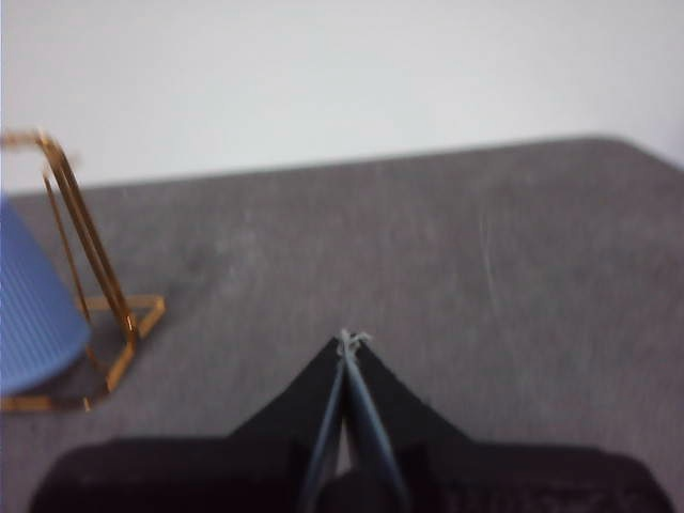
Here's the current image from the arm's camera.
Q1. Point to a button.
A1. I'd need a view that shows the button, and this one doesn't.

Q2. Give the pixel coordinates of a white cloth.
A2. I don't see the white cloth anywhere in the frame.

Q3. Where in the image do you see the cup, and how far from the camera (in cm)?
A3. (32, 311), 28.6 cm

